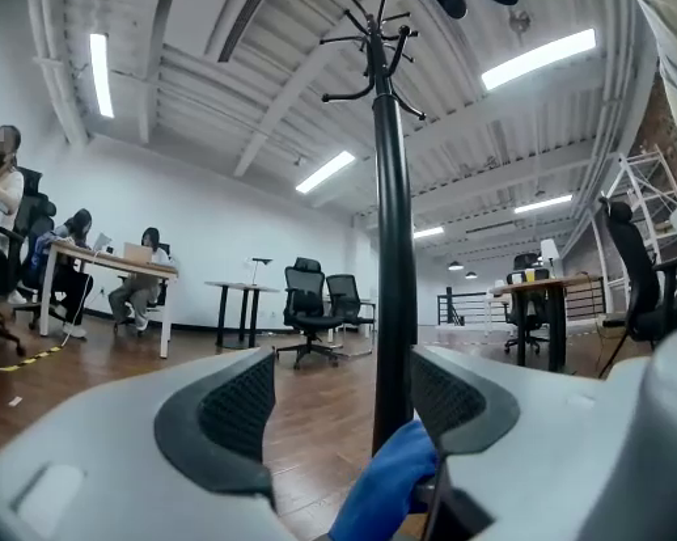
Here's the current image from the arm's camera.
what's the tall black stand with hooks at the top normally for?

hanging coats and hats

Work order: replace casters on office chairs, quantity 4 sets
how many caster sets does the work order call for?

It calls for 4 sets.

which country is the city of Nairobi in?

Kenya

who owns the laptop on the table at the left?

can't tell from the photo

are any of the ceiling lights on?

yes, several are lit

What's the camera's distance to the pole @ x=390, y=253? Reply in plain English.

It's 0.24 meters away.

